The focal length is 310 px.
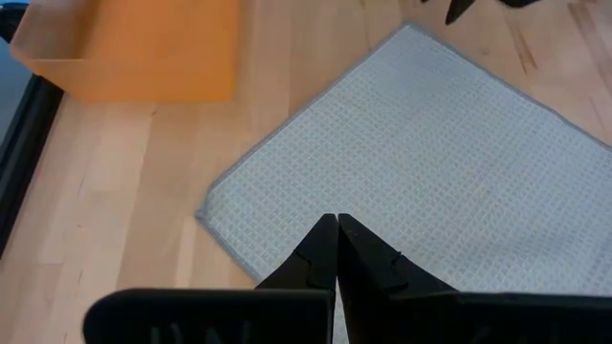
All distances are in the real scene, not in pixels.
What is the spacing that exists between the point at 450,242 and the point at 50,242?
14.04 inches

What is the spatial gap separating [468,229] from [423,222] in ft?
0.139

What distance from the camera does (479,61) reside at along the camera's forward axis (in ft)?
1.224

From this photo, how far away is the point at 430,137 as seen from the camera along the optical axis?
12.81 inches

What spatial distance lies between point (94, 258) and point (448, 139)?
354 mm

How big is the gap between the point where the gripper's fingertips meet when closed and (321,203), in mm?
183

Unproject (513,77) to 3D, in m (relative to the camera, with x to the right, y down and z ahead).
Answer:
(0.243, -0.116, 0.365)

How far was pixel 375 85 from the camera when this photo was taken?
1.146 feet

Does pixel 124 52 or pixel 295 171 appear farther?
pixel 124 52

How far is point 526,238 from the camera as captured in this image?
286mm

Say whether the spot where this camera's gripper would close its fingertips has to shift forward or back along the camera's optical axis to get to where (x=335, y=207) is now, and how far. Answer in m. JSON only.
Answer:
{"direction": "forward", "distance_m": 0.181}

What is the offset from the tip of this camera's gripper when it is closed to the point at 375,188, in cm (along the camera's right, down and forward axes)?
(5.4, -0.6, 19.0)

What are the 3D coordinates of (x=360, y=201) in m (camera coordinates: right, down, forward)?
(0.050, 0.025, 0.294)

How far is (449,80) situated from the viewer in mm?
357

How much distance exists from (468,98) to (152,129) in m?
0.344

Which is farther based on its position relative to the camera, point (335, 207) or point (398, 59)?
point (398, 59)

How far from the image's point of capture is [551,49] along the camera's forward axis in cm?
38.7

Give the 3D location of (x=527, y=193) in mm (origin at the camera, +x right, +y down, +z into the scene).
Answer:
(217, 18, 304)

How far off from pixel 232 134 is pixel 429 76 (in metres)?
0.233

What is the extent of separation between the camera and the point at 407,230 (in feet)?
0.934

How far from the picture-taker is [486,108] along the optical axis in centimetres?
34.3

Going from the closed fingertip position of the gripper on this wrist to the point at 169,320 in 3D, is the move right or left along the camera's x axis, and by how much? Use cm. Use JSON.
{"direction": "left", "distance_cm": 2.6}

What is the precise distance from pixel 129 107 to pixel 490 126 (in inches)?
15.25

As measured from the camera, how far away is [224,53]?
0.324m

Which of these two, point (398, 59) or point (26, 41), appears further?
point (398, 59)
